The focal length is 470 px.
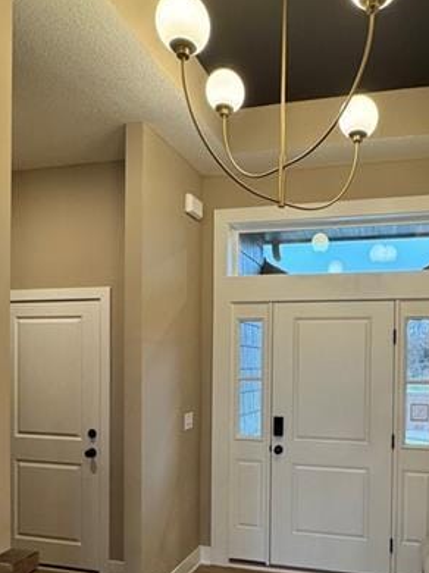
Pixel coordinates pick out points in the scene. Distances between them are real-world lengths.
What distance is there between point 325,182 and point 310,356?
124cm

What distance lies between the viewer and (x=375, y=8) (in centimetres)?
152

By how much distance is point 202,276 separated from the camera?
3756mm

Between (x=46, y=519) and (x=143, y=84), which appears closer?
(x=143, y=84)

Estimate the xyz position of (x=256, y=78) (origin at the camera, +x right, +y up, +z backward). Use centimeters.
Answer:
(29, 122, -312)

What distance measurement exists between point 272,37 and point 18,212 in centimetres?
225

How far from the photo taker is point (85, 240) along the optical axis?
3700 millimetres

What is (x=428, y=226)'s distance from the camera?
3263mm

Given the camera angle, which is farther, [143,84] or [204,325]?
[204,325]

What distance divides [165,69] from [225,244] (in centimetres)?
135

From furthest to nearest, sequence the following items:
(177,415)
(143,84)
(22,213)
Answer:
(22,213) → (177,415) → (143,84)

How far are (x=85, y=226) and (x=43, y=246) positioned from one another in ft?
1.25

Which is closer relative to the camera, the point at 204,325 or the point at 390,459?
the point at 390,459

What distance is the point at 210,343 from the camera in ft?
12.0

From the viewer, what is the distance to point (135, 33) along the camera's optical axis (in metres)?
2.39

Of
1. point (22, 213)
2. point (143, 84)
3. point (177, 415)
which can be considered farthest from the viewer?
point (22, 213)

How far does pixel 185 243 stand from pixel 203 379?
3.36ft

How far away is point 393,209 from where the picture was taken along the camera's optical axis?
3.24m

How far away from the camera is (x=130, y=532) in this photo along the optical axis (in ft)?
9.14

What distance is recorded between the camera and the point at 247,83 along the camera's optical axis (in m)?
3.18

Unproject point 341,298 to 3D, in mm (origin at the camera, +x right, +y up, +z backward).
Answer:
(916, -99, -3317)

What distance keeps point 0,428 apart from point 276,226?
2.37m

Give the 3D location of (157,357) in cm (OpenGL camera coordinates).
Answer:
(-35, -48, -310)
